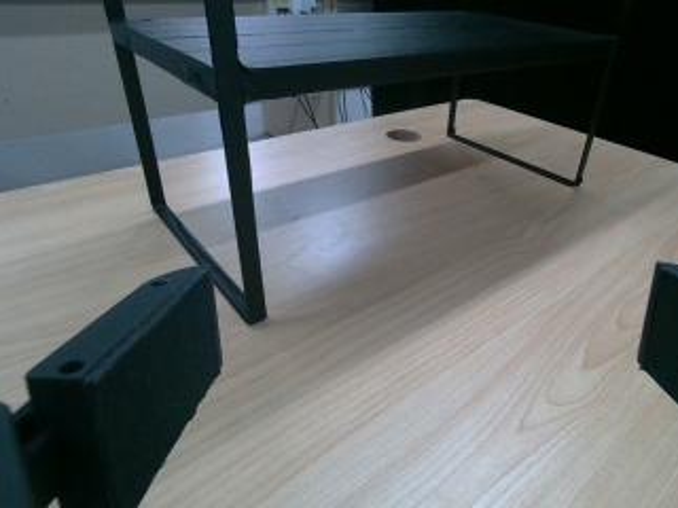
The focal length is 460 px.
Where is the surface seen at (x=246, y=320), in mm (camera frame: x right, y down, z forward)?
(-65, 48, 337)

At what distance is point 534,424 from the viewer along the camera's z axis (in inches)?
10.39

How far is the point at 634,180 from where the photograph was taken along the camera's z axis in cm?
57.8

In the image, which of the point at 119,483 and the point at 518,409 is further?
the point at 518,409

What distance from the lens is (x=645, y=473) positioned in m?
0.240

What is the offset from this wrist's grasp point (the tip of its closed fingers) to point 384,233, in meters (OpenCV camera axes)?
(0.026, -0.027, 0.338)

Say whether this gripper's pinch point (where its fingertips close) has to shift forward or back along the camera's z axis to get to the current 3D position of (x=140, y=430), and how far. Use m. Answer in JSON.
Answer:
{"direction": "back", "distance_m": 0.044}

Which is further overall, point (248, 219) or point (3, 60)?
point (3, 60)

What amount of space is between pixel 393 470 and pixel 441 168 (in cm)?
43.8

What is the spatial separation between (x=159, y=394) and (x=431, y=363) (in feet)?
0.833

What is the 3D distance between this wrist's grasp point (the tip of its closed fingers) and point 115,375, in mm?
70

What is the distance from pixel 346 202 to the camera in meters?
0.508

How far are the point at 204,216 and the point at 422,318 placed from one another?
0.258 m

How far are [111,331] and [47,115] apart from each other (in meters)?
1.636

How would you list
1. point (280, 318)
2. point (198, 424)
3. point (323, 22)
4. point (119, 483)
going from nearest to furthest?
point (119, 483) → point (198, 424) → point (280, 318) → point (323, 22)

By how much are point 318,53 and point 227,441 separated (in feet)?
0.765

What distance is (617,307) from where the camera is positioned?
0.354 m

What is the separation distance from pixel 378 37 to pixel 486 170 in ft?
0.964

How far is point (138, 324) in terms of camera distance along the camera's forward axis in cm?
7.1

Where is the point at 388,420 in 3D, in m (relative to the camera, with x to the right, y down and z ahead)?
(0.029, 0.097, 0.268)

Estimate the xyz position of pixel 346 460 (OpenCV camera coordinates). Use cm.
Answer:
(0.4, 11.0, 24.5)

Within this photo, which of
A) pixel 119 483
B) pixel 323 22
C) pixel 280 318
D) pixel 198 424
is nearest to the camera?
pixel 119 483

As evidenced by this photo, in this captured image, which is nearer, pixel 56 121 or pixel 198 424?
pixel 198 424

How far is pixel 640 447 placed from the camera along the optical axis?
0.252m

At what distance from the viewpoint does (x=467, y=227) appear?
462 millimetres

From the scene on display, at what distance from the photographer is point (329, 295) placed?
36.7 cm

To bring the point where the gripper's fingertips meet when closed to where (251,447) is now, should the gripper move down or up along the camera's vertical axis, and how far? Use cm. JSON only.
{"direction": "down", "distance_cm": 9.7}
